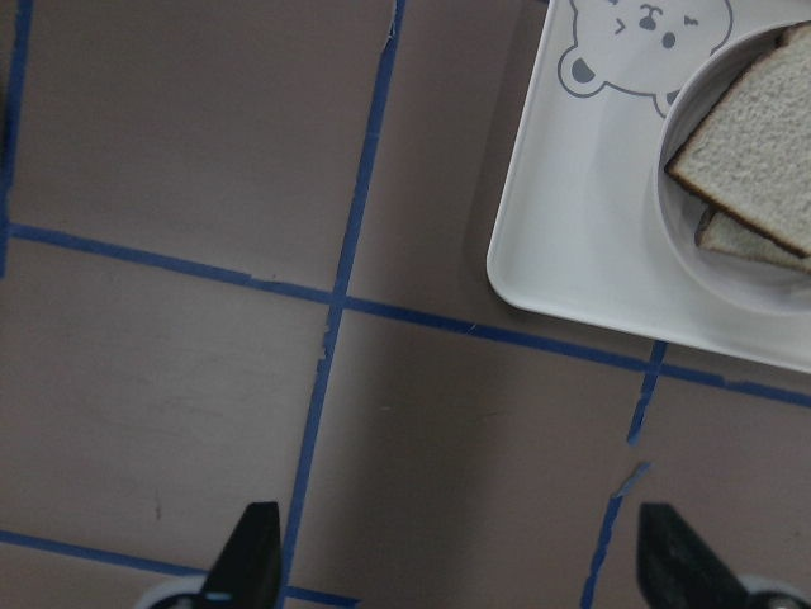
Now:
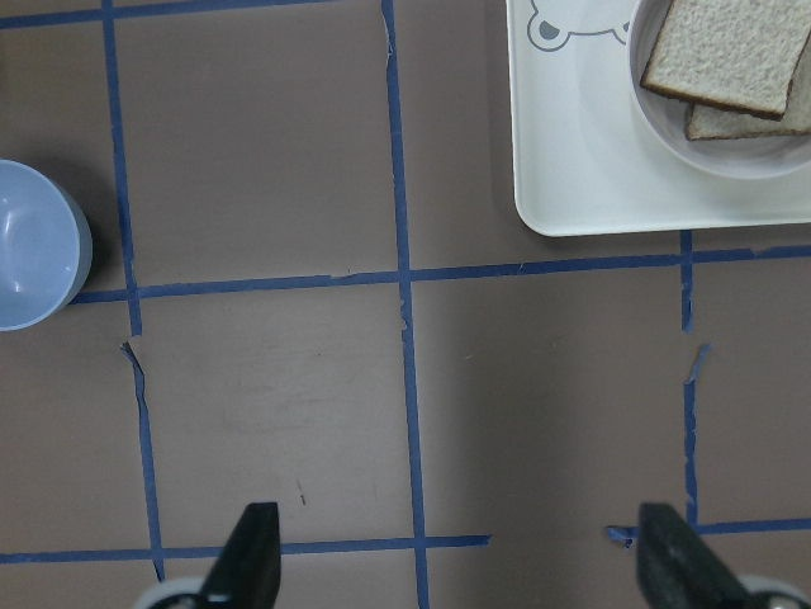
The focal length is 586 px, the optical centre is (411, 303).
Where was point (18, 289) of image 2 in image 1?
out of view
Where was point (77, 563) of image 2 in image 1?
out of view
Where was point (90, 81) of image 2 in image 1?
out of view
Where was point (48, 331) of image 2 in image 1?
out of view
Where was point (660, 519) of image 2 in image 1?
on the gripper
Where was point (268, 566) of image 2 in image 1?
on the gripper
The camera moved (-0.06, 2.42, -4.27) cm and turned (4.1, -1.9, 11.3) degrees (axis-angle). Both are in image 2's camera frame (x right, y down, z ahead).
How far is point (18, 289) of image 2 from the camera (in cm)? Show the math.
Match in image 1: out of view, so can't triangulate
Depth by eye ~ 52.1 cm
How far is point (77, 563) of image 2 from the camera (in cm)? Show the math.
Match in image 1: out of view, so can't triangulate
Depth by eye ~ 54.4 cm
